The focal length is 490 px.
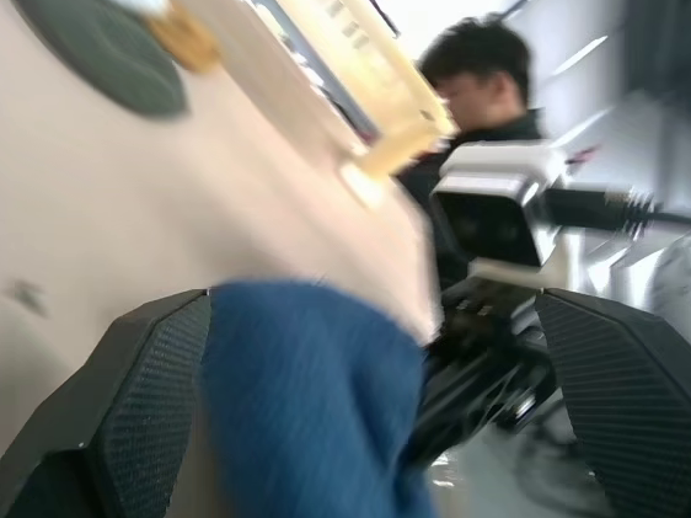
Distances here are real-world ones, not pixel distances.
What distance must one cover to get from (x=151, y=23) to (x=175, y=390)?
0.243 metres

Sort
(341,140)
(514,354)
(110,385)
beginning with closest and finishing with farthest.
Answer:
1. (110,385)
2. (514,354)
3. (341,140)

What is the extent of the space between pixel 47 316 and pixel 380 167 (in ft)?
1.251

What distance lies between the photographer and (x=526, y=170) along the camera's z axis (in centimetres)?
16.9

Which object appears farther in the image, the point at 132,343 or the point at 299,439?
the point at 299,439

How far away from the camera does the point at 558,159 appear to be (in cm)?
17.0

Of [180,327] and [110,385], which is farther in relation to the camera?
[180,327]

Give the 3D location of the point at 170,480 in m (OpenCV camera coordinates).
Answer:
(-0.028, 0.035, 0.075)

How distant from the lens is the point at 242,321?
0.120 m

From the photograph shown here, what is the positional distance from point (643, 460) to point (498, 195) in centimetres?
11.4

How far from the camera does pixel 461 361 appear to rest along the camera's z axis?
191 millimetres

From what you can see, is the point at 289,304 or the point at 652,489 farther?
the point at 289,304

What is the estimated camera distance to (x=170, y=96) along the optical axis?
8.98 inches

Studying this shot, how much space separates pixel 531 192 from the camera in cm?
16.7

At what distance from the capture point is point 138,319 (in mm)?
75

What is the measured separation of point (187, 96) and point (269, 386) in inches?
7.79

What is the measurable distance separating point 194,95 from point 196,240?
0.125 meters

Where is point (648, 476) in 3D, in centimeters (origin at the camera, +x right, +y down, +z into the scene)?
(4.2, 3.0, 6.7)

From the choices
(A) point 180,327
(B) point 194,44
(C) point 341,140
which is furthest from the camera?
(C) point 341,140

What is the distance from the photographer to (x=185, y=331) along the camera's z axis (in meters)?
0.084

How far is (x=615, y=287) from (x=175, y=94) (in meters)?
0.236

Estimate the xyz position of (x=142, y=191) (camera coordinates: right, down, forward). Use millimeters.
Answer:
(-72, -24, 170)

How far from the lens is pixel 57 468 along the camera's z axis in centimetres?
5.4
